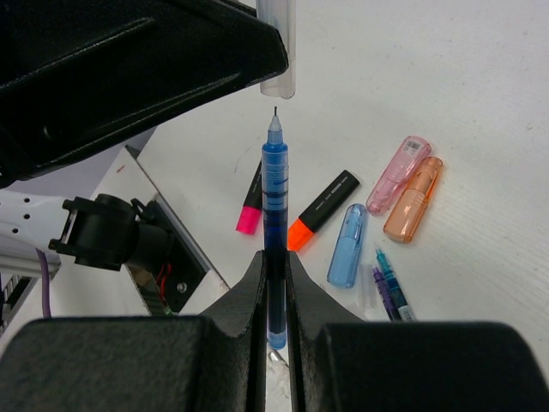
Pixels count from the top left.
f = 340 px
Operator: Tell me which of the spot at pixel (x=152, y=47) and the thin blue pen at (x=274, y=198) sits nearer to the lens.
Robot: The spot at pixel (x=152, y=47)
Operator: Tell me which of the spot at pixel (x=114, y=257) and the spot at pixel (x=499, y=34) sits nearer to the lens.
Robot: The spot at pixel (x=499, y=34)
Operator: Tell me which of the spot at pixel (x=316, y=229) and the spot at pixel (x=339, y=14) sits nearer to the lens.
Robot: The spot at pixel (x=316, y=229)
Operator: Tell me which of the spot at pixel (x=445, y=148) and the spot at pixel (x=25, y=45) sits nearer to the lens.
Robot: The spot at pixel (x=25, y=45)
